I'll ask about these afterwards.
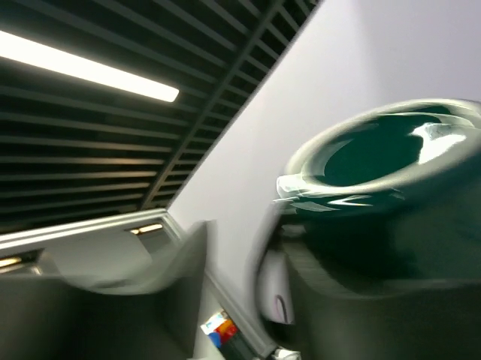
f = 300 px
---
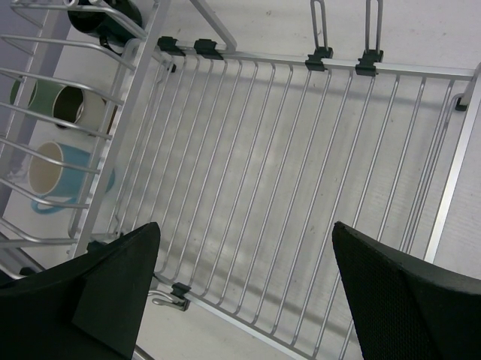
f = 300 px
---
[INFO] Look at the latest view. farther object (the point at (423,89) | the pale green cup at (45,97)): The pale green cup at (45,97)
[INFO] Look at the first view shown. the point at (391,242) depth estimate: 0.12 m
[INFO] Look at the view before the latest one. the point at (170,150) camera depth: 2.87 m
